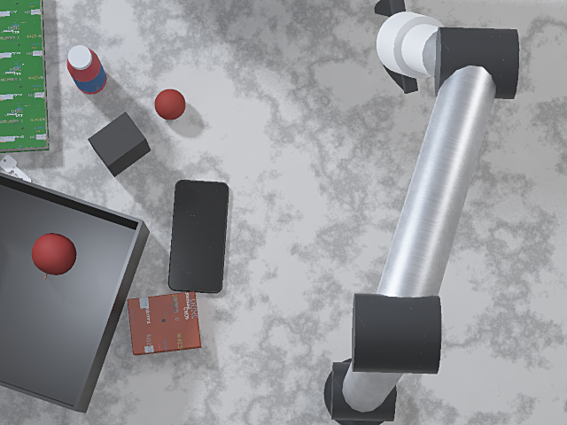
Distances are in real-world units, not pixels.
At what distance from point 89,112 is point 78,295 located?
254 millimetres

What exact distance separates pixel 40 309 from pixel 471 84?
826mm

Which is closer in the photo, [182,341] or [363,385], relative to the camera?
[363,385]

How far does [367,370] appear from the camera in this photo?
160.2cm

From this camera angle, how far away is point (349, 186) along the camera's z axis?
7.679 ft

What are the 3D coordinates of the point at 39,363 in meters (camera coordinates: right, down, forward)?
(-0.329, 0.204, 2.303)

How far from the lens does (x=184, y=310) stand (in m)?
2.287

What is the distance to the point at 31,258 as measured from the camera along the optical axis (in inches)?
91.43

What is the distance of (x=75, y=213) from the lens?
7.647 ft

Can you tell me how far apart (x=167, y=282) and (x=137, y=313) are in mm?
66

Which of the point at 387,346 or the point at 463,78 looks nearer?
the point at 387,346

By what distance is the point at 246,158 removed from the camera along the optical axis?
7.695 ft

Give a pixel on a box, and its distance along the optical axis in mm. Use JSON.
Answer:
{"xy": [164, 323], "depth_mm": 2284}

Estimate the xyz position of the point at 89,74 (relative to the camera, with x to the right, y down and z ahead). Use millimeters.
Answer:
(-256, -182, 2256)

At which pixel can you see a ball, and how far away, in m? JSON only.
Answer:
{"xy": [170, 104], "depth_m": 2.312}

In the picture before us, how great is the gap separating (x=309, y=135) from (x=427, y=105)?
16.8 cm

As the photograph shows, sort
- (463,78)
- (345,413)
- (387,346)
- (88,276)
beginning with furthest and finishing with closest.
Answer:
1. (88,276)
2. (345,413)
3. (463,78)
4. (387,346)

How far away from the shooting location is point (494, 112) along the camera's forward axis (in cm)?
235.5

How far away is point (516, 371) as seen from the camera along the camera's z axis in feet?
7.568
